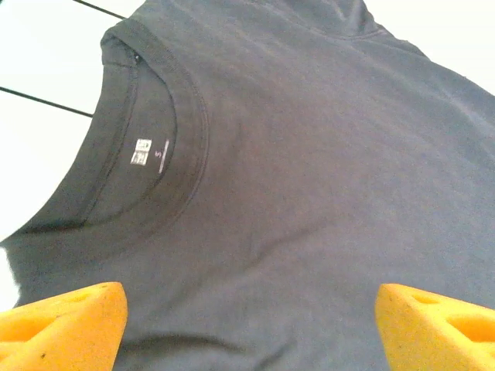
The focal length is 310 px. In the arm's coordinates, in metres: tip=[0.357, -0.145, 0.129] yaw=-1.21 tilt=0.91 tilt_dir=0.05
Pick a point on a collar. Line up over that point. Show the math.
Collar: pixel (189, 131)
Where the gripper would land: (181, 306)
Error right in the image ~ -0.006 m (as if seen from straight overhead; perspective puts the point's pixel right of the landing spot)
Error up in the image ~ 0.129 m
Image right, in the arm's axes = (cos(yaw), sin(yaw)) = (cos(-1.21), sin(-1.21)) = (0.353, -0.936)
Image up, in the arm's axes = (-sin(yaw), cos(yaw)) = (0.936, 0.353)
Move = error right * image right + error up * image up = -0.006 * (0.353, -0.936) + 0.129 * (0.936, 0.353) = (0.119, 0.051) m
Target = tip + move = (0.357, -0.145) + (0.119, 0.051) = (0.476, -0.094) m
Length of the move = sqrt(0.119**2 + 0.051**2) = 0.129 m
Lined up to begin with (within 0.02 m)? 0.129 >= 0.02, so no
